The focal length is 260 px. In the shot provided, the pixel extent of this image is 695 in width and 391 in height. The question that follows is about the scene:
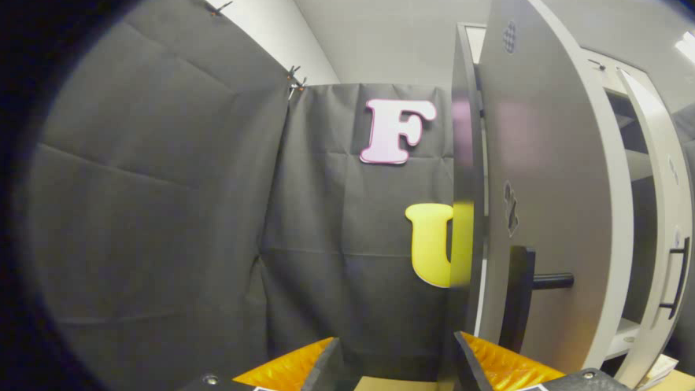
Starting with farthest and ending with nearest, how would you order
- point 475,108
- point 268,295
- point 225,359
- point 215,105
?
point 268,295 → point 215,105 → point 225,359 → point 475,108

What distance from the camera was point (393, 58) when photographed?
2.31 m

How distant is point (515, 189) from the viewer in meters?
0.21

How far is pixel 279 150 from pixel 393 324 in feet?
2.76

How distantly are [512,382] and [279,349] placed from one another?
0.93 meters

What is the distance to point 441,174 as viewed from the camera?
2.731ft

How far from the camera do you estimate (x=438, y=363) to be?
66.1 cm

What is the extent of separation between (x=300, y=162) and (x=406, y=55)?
2.13m

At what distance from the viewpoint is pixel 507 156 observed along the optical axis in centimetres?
23.1

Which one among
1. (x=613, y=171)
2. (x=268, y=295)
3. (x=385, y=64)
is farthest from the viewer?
(x=385, y=64)

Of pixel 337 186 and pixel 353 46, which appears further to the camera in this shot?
pixel 353 46

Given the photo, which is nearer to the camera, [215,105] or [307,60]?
[215,105]

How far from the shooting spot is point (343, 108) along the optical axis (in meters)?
1.01

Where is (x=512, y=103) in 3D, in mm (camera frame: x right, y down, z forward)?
(164, -116, 206)

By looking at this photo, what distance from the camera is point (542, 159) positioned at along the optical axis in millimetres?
143

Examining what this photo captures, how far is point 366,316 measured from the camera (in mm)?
742

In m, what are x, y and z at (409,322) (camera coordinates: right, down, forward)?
(0.187, 0.472, 0.709)

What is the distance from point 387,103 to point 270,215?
68.6cm

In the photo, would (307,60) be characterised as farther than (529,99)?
Yes

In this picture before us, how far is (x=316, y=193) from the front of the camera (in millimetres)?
891

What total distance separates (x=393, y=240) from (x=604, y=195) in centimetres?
73.9

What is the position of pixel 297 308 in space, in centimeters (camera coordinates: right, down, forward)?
(-18.9, 42.9, 77.9)

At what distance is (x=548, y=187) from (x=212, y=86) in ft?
2.95
